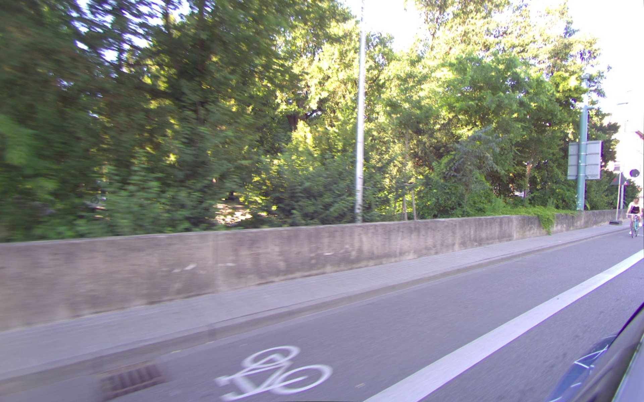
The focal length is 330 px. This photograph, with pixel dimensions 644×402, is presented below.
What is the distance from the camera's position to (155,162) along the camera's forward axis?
503cm

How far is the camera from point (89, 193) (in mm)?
4704

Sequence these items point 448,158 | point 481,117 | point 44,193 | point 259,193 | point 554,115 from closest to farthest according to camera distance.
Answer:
point 44,193 < point 259,193 < point 448,158 < point 481,117 < point 554,115

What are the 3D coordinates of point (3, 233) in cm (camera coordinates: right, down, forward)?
(-381, 43, 403)

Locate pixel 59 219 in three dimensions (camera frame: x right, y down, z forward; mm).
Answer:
(-3399, 281, 4377)

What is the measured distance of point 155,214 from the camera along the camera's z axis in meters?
4.96

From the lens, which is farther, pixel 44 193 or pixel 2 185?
pixel 44 193

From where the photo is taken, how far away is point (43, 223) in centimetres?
436

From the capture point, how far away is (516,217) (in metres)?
10.5

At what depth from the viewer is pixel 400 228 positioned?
692 cm

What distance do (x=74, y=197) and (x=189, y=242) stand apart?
1763 mm

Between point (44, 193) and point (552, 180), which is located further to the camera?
point (552, 180)

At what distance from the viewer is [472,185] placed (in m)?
11.1

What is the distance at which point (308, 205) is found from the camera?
6.50m

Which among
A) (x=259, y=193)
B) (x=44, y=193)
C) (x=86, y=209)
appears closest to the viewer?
(x=44, y=193)

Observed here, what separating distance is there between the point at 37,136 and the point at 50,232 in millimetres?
1223

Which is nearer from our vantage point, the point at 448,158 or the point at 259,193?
the point at 259,193

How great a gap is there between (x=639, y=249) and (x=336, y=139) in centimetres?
923

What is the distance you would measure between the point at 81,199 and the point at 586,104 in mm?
21341

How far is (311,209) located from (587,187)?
17.5 metres

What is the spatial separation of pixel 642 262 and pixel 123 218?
10470 mm

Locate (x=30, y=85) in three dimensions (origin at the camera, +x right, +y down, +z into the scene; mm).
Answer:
(-4271, -1595, 4944)

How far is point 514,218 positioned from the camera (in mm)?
10429
